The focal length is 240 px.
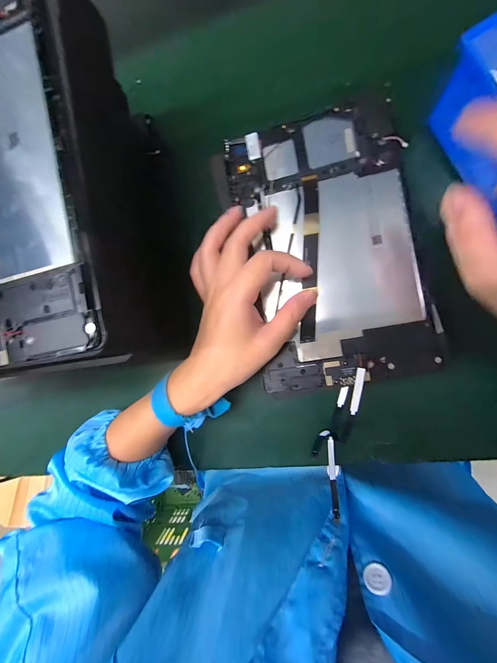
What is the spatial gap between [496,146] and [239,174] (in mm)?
182

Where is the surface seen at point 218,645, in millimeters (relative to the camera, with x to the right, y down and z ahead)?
(-20, 208, 160)

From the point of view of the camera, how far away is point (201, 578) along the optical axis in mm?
210

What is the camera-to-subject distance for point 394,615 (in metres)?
0.167

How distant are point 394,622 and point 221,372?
204 mm

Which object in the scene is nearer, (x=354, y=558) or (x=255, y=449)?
(x=354, y=558)

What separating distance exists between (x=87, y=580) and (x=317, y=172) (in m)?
0.389

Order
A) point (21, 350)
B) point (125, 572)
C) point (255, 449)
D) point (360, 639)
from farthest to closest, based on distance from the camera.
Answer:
point (255, 449) → point (125, 572) → point (360, 639) → point (21, 350)

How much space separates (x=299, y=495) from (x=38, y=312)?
297 millimetres

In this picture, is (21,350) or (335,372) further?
(335,372)

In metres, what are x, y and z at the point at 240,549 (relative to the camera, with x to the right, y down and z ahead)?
(-0.008, 0.202, 0.225)

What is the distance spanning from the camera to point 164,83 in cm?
29.7

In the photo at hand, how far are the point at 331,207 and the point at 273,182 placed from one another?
5.9 centimetres

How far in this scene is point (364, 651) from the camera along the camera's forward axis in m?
0.159

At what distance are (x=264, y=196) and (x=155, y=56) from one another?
23.7 centimetres

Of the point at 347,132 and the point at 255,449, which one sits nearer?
the point at 347,132

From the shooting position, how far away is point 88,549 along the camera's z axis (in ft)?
0.685

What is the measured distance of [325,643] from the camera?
14.9cm

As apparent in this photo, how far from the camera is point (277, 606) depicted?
0.559 ft

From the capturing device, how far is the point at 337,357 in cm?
21.5

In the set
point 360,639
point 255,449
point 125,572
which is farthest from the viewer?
point 255,449

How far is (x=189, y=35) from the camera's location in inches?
11.52

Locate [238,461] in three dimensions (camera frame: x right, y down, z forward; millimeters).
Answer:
(-12, 160, 298)
